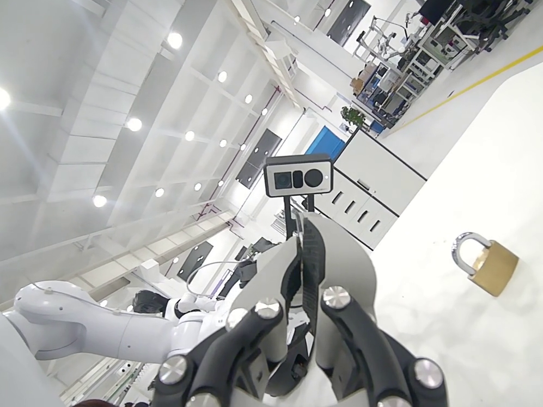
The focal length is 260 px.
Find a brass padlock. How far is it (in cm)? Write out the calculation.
Position in the image: (492, 271)
Edge pixels: (469, 279), (496, 241)
Span in the image = √((496 − 469)² + (279 − 241)²) = 47 px
Real span ≈ 4.3 cm
Depth = focal length × real span ÷ span in the image = 260 × 4.3 ÷ 47 = 23.8 cm
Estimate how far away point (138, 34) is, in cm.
320.6
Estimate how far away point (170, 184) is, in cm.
572.3
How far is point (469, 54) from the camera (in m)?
4.24
